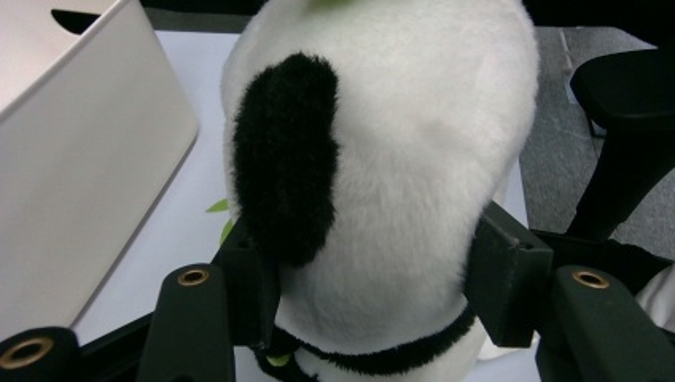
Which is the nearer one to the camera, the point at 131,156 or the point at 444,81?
the point at 444,81

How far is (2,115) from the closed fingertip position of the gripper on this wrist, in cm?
19.8

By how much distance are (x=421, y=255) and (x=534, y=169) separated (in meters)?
1.249

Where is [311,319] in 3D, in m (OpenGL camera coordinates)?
(-0.007, -0.032, -0.087)

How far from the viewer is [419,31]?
80 millimetres

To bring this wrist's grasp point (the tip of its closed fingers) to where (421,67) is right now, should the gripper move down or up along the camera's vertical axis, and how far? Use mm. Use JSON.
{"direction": "up", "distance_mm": 36}

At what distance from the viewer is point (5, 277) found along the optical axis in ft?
0.650

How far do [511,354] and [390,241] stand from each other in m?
0.211

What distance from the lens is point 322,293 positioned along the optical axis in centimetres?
8.3

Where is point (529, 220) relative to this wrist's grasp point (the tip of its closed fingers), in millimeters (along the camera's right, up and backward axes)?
(575, -83, -937)

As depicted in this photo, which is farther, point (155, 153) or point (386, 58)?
point (155, 153)

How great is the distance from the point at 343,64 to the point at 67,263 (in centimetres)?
25.4

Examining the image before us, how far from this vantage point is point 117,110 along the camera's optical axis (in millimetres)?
246

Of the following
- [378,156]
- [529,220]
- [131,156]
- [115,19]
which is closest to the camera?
[378,156]

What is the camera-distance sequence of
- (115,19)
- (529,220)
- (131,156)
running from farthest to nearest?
(529,220) → (131,156) → (115,19)

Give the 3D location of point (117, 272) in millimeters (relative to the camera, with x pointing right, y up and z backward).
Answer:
(-180, -67, -279)

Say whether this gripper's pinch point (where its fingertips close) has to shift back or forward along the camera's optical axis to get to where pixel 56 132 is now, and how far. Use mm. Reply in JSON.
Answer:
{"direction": "forward", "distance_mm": 92}

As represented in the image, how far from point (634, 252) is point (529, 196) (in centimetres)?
78.4

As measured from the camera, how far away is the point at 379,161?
0.078 m

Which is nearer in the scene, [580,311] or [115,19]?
[580,311]

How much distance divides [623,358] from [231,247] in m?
0.067

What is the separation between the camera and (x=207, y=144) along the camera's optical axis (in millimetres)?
350

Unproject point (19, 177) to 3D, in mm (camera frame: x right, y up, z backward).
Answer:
(-178, 8, -192)

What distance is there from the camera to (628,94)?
315 millimetres

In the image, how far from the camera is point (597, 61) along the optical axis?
34.2 cm

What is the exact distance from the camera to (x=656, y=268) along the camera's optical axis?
1.158 feet
